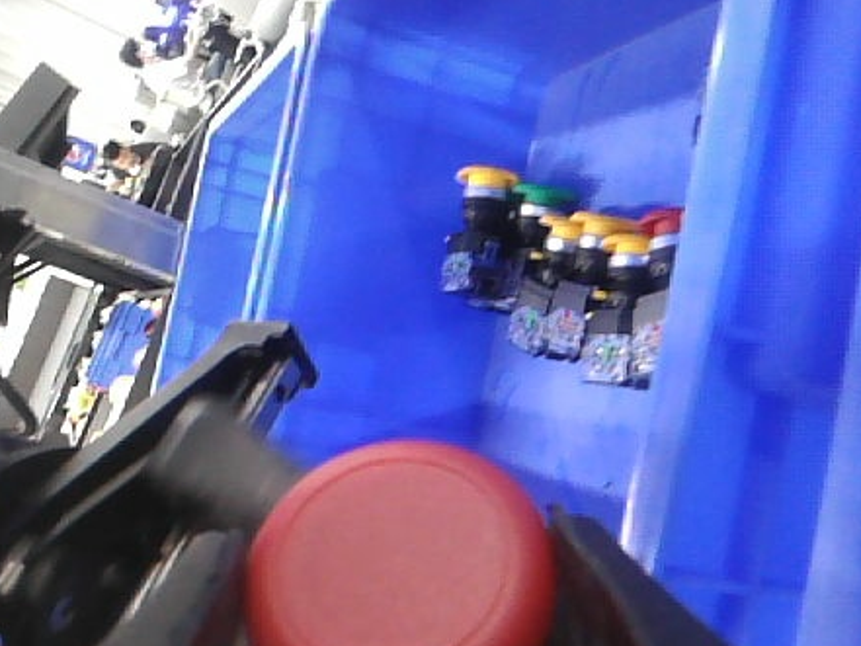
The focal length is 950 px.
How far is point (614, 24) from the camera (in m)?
0.50
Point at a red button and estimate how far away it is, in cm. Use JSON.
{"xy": [403, 584], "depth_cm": 10.2}
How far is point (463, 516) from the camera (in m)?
0.11
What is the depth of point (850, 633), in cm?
14.0
